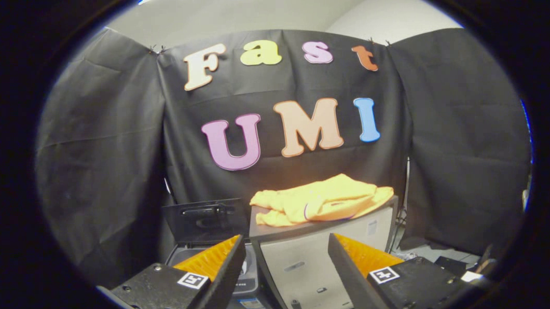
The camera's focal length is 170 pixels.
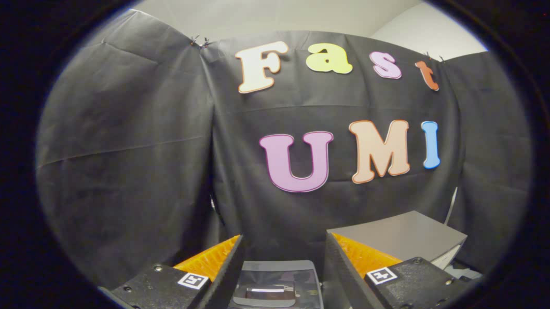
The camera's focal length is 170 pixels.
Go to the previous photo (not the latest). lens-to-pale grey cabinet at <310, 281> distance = 32.9 centimetres
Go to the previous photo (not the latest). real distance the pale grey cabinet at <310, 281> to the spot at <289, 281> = 6.0 centimetres
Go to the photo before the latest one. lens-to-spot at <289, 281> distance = 32.1 centimetres
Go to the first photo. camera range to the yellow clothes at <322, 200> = 34.2 centimetres
